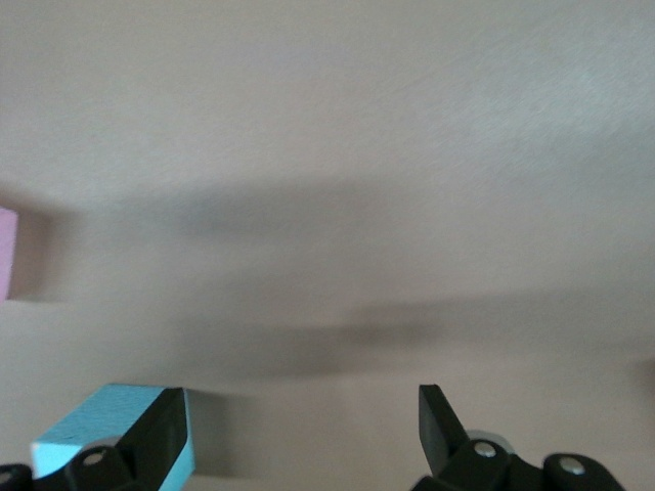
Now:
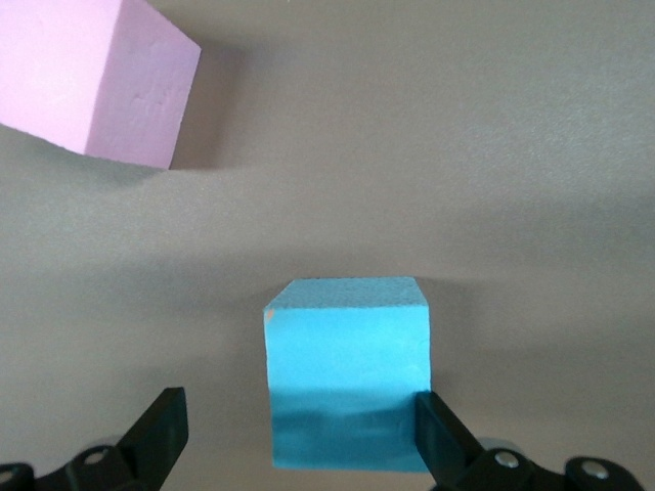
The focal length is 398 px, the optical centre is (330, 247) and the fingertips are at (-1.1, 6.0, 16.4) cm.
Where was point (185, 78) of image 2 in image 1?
[10, 236]
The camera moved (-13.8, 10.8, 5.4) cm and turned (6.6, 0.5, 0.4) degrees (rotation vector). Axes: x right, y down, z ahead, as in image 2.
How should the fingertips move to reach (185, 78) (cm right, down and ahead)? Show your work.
Match in image 1: (10, 236)
Lens distortion: small
Without the rotation = (10, 236) rotated by (-6.6, -0.5, -0.4) degrees = (3, 284)
Disparity in y = 284 − 78 = 206 px
Pixels from centre = 284 − 247 = 37 px
Depth = (focal length × move down − pixels from centre × move ahead) / disparity = (398 × 10.8 − 37 × 5.4) / 206 = (4298.4 − 199.8) / 206 = 4098.6 / 206 = 19.9 cm
Right of the camera = (x − centre x) × depth / focal length = (185 − 330) × 19.9 / 398 = -7.2 cm
Down from the camera = (y − centre y) × depth / focal length = (78 − 247) × 19.9 / 398 = -8.4 cm
From the fingertips = (right, down, depth) − fingertips = (-7.2, -8.4, 19.9) − (-1.1, 6.0, 16.4) = (-6.1, -14.4, 3.5) cm
Between the fingers? no
